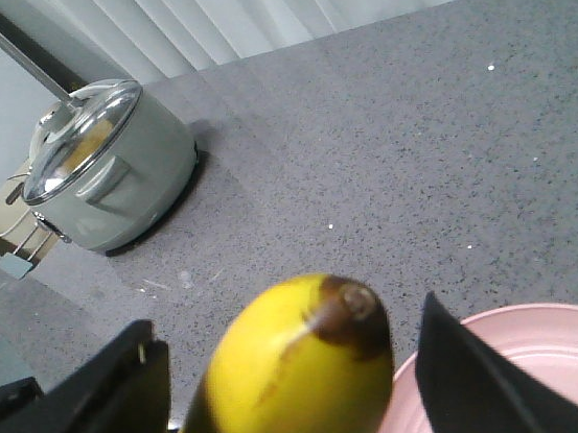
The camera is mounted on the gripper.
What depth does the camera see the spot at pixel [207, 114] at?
Its depth is about 90.7 cm.
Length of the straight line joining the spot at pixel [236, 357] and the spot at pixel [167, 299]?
approx 52.8 cm
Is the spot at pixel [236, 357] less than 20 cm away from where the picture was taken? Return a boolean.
True
